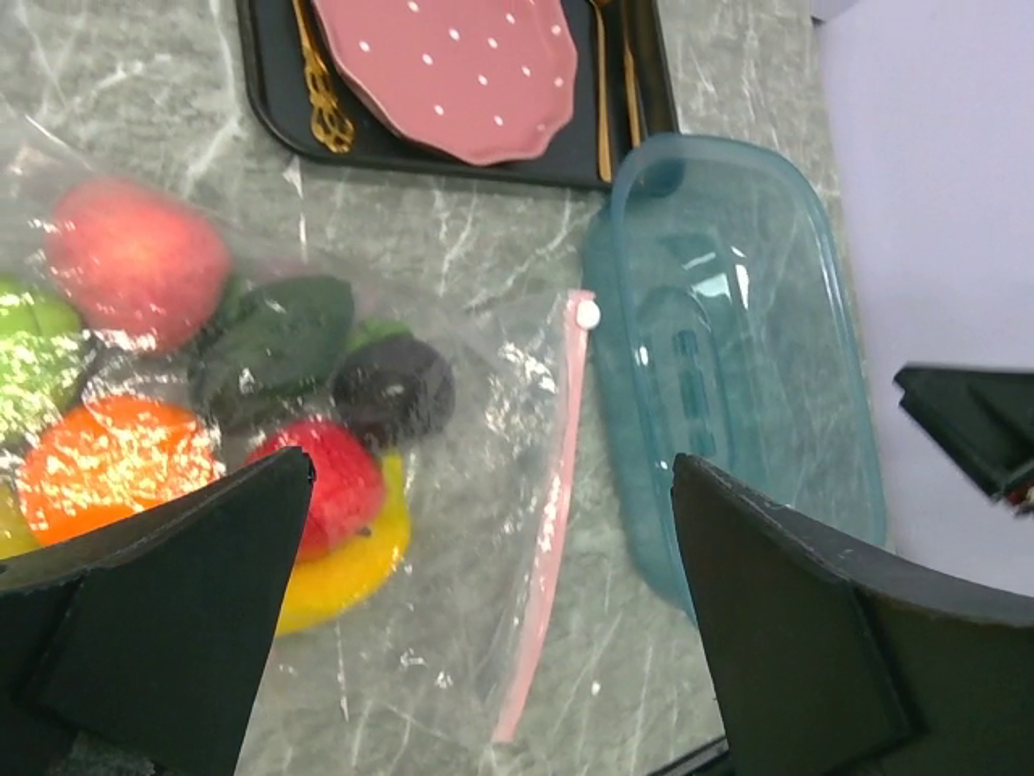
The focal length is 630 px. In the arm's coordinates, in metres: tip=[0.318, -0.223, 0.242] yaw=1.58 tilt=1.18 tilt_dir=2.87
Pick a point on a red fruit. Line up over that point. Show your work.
Red fruit: at (346, 501)
Where the gripper would land: (265, 497)
Offset right in the image ≈ 0.026 m
Offset up in the image ≈ -0.002 m
Image right, in the arm's axes = (cos(yaw), sin(yaw)) = (cos(1.58), sin(1.58)) = (-0.009, 1.000)
Image up, in the arm's axes = (-sin(yaw), cos(yaw)) = (-1.000, -0.009)
Move = offset right * image right + offset up * image up = 0.026 * (-0.009, 1.000) + (-0.002) * (-1.000, -0.009) = (0.002, 0.026) m
New position = tip + move = (0.318, -0.223) + (0.002, 0.026) = (0.320, -0.197) m
Length of the move = sqrt(0.002^2 + 0.026^2) = 0.026 m
Lined up already (within 0.02 m)? 0.026 >= 0.02, so no
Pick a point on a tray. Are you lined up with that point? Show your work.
Tray: at (278, 96)
Where the gripper would land: (265, 497)
Offset right in the image ≈ -0.018 m (as if seen from straight overhead; perspective puts the point's pixel right of the landing spot)
Offset up in the image ≈ 0.229 m
Image right, in the arm's axes = (cos(yaw), sin(yaw)) = (cos(1.58), sin(1.58)) = (-0.009, 1.000)
Image up, in the arm's axes = (-sin(yaw), cos(yaw)) = (-1.000, -0.009)
Move = offset right * image right + offset up * image up = -0.018 * (-0.009, 1.000) + 0.229 * (-1.000, -0.009) = (-0.229, -0.020) m
New position = tip + move = (0.318, -0.223) + (-0.229, -0.020) = (0.089, -0.243) m
Length of the move = sqrt((-0.229)^2 + (-0.020)^2) = 0.230 m
Lined up (within 0.02 m)? 0.230 >= 0.02, so no
